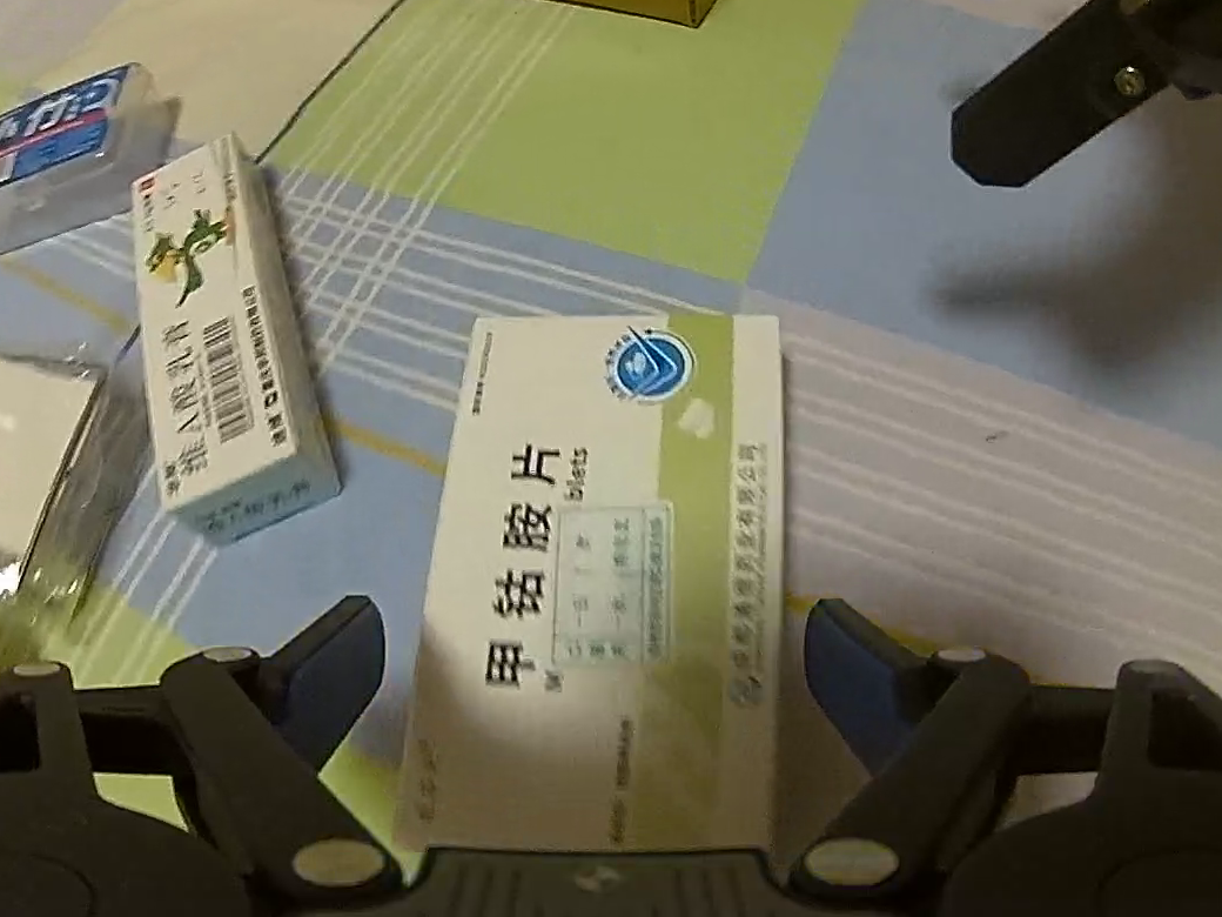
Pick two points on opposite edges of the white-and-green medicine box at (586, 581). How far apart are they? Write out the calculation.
Real size: about 7.0 cm
Opposite edges: (430, 574), (783, 591)
Size in the image = sqrt((783 - 430)^2 + (591 - 574)^2) = 353 px
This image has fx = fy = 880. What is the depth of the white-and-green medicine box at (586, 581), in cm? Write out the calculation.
Depth = focal length * real size / size in the image = 880 * 7.0 / 353 = 17.5 cm
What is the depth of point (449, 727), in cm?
15.8
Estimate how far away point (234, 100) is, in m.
0.301
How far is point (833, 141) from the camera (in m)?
0.249
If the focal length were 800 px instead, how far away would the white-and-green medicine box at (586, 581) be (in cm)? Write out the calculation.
Depth = focal length * real size / size in the image = 800 * 7.0 / 353 = 15.9 cm
